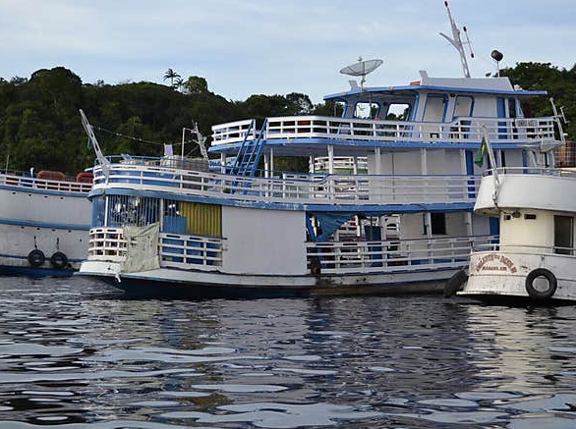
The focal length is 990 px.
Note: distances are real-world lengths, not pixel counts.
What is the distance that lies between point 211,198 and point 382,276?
226 inches

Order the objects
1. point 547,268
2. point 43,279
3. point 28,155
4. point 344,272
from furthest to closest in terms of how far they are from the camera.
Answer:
point 28,155 > point 43,279 > point 344,272 > point 547,268

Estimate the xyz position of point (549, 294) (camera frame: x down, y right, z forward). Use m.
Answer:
(1.84, 5.98, 22.85)

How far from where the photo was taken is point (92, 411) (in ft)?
29.4

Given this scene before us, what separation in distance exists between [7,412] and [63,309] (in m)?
13.1

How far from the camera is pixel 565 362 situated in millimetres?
12777

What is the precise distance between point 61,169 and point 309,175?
142 feet

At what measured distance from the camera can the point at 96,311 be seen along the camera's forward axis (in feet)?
69.6

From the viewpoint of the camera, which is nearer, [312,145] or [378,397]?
[378,397]

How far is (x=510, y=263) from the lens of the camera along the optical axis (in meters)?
23.4

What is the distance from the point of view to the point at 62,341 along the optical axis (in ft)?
49.5

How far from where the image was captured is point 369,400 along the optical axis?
971 cm

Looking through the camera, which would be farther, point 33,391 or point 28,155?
point 28,155

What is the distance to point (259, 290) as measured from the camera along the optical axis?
26639mm

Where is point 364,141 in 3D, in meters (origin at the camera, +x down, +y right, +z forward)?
(-2.14, 2.23, 29.26)

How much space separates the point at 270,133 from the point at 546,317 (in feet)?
37.8

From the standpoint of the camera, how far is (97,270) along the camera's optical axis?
25800 millimetres

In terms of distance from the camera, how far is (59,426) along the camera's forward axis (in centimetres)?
827

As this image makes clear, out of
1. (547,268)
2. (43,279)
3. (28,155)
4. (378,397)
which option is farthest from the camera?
(28,155)

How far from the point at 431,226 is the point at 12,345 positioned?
18.1 meters

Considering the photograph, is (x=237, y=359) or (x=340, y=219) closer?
(x=237, y=359)

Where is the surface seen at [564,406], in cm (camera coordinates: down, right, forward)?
(182, 261, 943)

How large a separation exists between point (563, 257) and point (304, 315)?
264 inches
